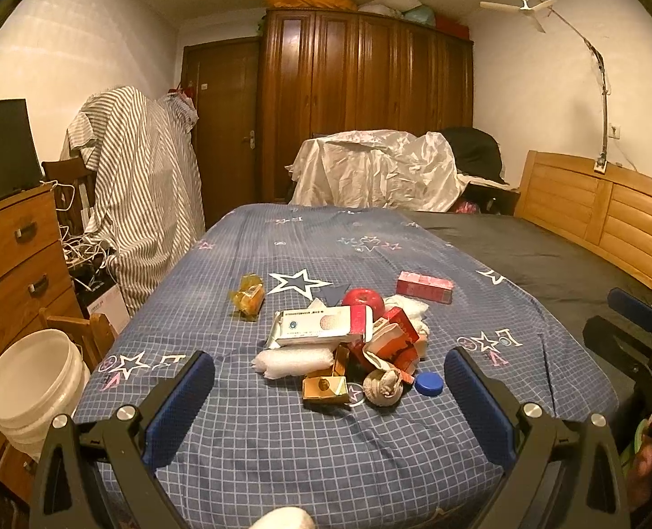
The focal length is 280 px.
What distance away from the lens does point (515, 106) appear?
151.3 cm

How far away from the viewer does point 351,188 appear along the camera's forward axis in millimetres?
1709

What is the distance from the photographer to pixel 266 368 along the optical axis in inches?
13.21

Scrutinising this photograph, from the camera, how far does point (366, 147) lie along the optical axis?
1654mm

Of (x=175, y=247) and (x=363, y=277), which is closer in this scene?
(x=363, y=277)

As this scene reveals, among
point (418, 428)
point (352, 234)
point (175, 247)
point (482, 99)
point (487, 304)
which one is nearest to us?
point (418, 428)

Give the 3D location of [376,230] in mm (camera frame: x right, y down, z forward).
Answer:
(200, -135, 1075)

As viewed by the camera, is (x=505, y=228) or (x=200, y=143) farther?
(x=200, y=143)

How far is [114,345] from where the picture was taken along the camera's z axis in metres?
0.354

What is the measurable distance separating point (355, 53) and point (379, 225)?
5.629ft

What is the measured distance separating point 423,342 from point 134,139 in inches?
61.67

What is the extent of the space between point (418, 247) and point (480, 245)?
0.319 metres

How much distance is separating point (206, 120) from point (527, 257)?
109.65 inches

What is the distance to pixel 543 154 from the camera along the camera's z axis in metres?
1.330

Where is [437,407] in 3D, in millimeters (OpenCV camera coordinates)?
(142, 180, 297)

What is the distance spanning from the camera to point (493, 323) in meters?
0.486

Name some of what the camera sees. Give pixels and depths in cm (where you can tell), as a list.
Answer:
- red apple [363,300]
- blue bottle cap [429,383]: 32.7 cm
- pink box [425,287]: 58.3 cm
- bed [328,465]: 22.7 cm
- small gold carton [325,389]: 29.9 cm
- white bucket [34,385]

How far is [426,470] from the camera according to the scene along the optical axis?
21.3 centimetres
